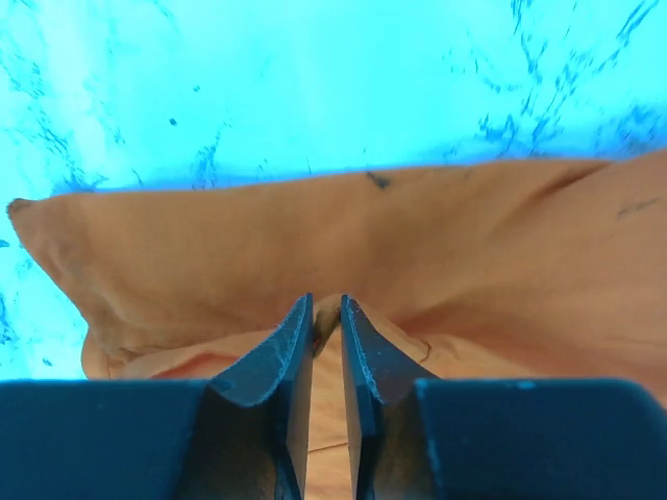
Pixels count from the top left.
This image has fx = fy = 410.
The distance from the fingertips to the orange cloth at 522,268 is 8.5 cm.
